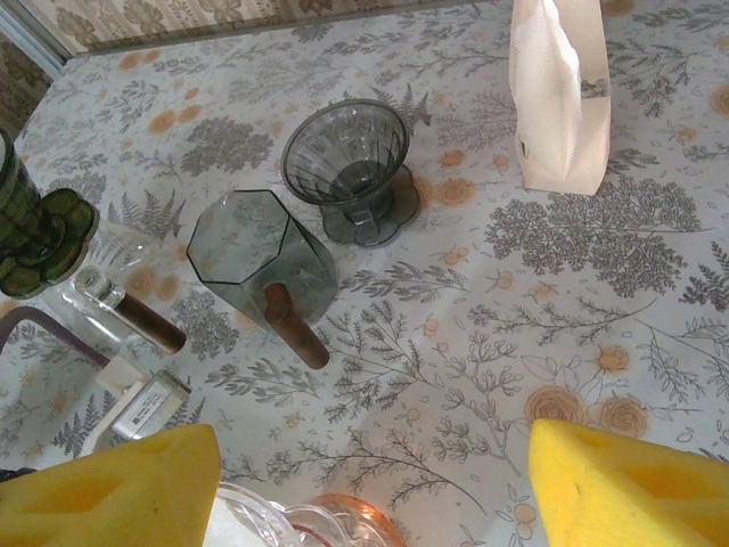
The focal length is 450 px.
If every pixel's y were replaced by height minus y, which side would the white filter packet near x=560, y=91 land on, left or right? Right.
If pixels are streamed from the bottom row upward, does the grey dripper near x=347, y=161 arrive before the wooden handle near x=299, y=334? No.
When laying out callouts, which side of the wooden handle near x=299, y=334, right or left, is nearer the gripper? Right.
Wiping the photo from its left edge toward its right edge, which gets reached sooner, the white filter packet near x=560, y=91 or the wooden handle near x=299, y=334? The wooden handle.
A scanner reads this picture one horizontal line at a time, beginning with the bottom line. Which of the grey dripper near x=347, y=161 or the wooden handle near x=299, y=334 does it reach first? The wooden handle.
